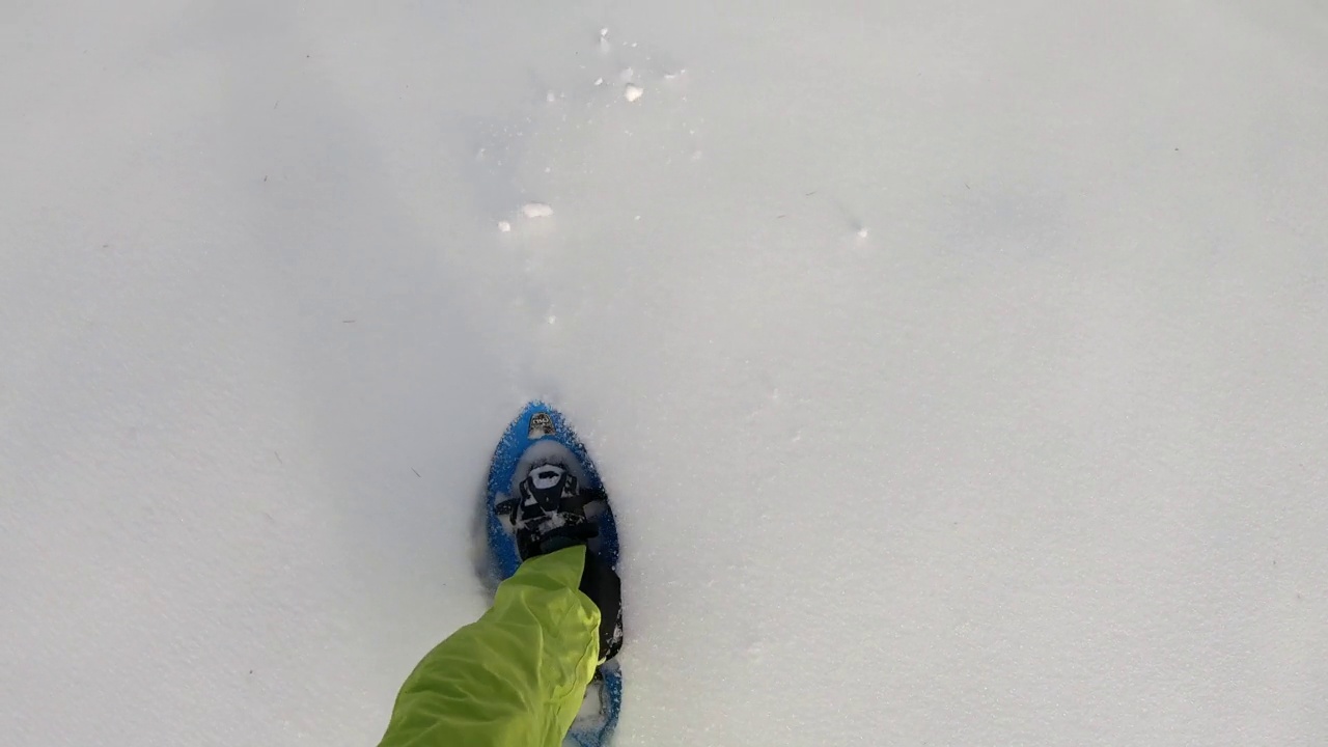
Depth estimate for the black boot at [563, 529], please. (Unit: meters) 1.239 meters
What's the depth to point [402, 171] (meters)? 1.311 meters
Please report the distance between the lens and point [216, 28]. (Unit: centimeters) 135.2 centimeters
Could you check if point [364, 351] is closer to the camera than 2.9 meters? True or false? true
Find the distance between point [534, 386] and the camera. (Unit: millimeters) 1271 millimeters
